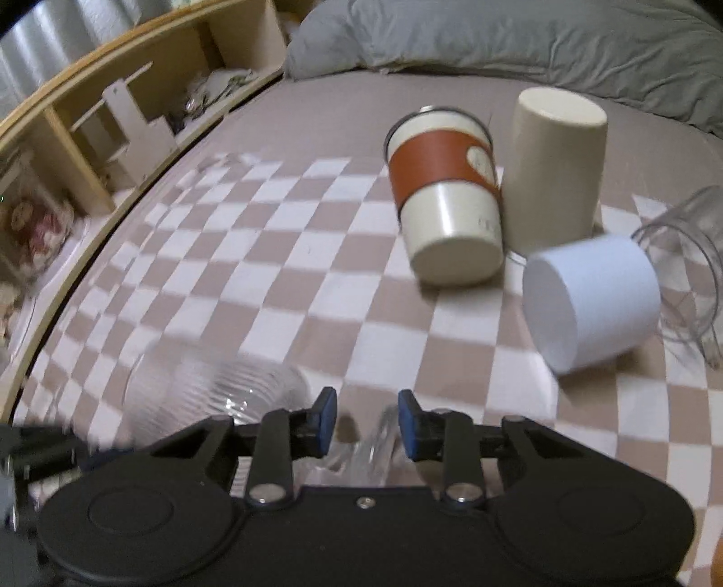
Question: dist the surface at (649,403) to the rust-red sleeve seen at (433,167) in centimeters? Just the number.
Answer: 19.1

